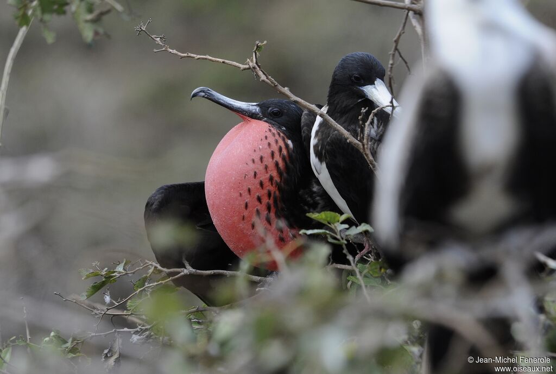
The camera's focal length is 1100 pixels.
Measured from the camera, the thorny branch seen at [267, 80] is 1.59 metres away.
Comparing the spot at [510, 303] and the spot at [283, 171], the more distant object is the spot at [283, 171].
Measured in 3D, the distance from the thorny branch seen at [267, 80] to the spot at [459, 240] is 0.37 metres.
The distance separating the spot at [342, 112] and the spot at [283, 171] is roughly 0.15 metres.
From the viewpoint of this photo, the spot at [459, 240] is 1.45 metres away.
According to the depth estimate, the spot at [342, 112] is 1.88 metres from the camera.
